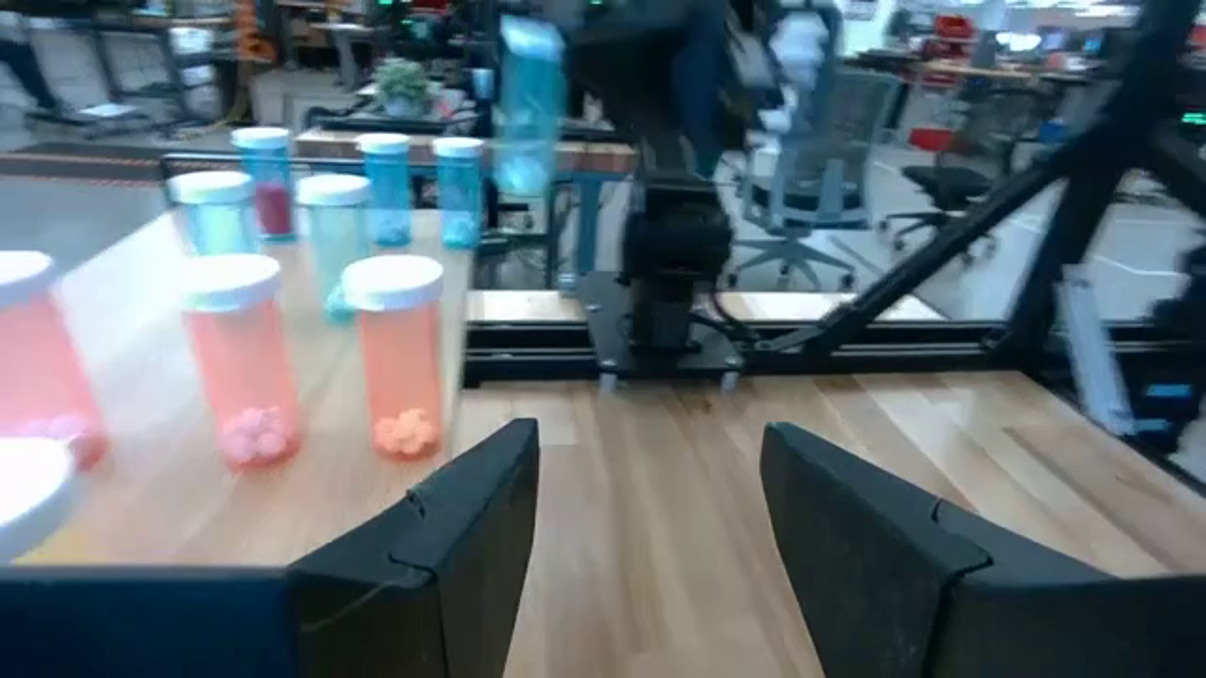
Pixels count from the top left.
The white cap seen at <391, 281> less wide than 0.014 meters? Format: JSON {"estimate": false}
